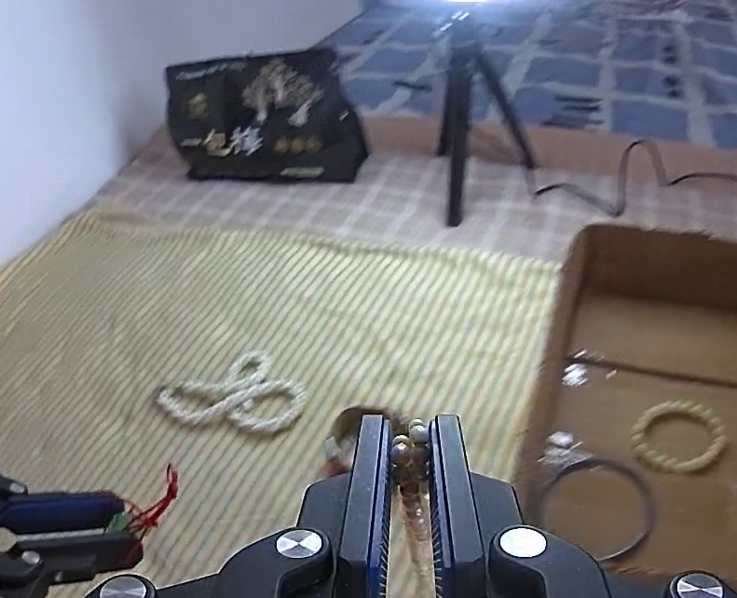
> As seen in the photo, which lies farther from the camera: pixel (603, 532) or pixel (517, 176)? Tell me briefly.
I think pixel (517, 176).
> Which of these is closer to the viewer: pixel (686, 186) or pixel (49, 170)? Tell me briefly.
Pixel (686, 186) is nearer the lens.
> In this image, which is closer: pixel (95, 42) or pixel (21, 572)? Tell me briefly.
That's pixel (21, 572).
> Estimate the real-world distance between pixel (95, 42) and pixel (348, 318). Use centimeters. Roughly is fine. Tell me briefly.
~54 centimetres
